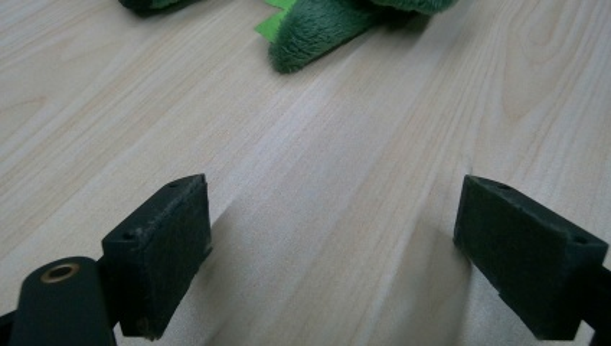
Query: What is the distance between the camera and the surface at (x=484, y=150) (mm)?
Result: Approx. 120 millimeters
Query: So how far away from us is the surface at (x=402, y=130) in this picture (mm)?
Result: Approx. 124 millimeters
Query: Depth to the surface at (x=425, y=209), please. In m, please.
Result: Approx. 0.108 meters
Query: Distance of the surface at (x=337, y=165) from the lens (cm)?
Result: Approx. 11.7 centimeters
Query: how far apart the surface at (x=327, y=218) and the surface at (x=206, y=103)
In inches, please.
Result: Approx. 2.8 inches
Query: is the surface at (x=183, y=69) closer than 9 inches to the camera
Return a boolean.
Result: True
